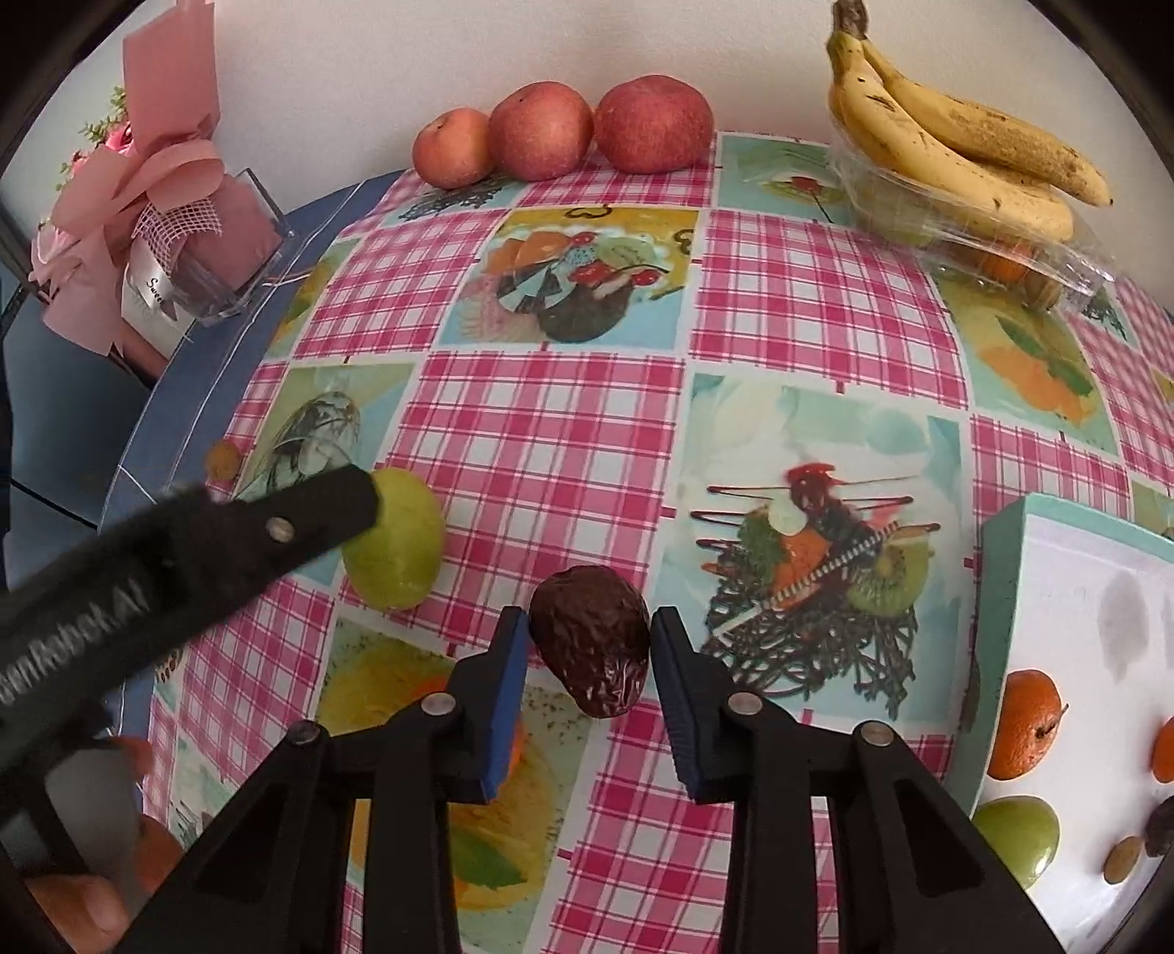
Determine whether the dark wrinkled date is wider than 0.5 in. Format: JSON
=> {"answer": true}
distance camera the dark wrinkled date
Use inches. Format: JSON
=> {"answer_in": 4.3}
